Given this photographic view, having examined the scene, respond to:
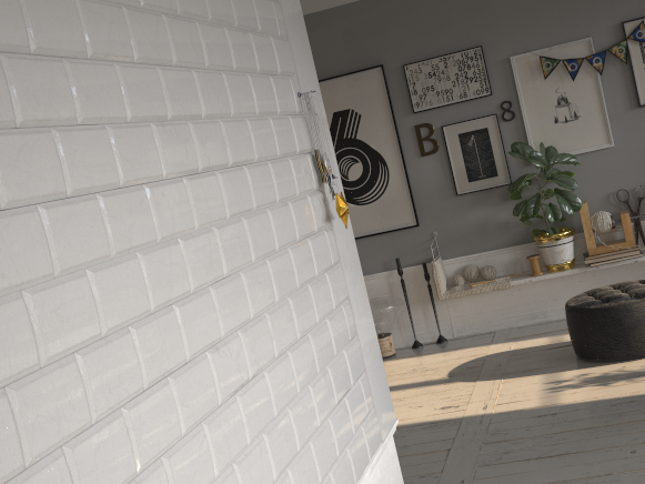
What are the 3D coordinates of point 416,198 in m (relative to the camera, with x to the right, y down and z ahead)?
(0.71, -0.33, 7.35)

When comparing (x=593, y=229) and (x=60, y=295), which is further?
(x=593, y=229)

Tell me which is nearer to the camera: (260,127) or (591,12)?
(260,127)

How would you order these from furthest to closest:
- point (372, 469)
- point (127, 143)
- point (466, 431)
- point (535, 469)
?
1. point (466, 431)
2. point (535, 469)
3. point (372, 469)
4. point (127, 143)

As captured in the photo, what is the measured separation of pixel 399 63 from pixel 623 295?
252 cm

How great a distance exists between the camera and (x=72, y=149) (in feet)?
5.48

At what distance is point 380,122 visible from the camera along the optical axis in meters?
7.32

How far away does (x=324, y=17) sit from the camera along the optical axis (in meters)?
7.34

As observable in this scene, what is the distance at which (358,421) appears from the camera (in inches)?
116

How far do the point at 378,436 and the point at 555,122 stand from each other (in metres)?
4.41

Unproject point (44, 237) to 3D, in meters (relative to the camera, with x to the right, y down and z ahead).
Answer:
(-0.43, -0.01, 1.54)

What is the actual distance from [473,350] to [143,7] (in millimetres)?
5137

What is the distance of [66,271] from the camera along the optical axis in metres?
1.58

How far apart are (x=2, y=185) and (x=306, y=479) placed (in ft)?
4.11

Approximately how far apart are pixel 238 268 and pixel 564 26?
526 centimetres

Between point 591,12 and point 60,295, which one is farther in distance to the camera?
point 591,12

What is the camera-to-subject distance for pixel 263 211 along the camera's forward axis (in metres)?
2.53

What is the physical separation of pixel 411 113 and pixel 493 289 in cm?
144

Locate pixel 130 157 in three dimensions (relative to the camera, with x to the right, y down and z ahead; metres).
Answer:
(-0.36, -0.16, 1.86)

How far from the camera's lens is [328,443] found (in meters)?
2.64

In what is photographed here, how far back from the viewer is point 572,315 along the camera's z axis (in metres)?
5.84

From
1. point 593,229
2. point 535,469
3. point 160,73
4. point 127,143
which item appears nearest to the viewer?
point 127,143

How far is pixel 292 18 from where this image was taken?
3.15m
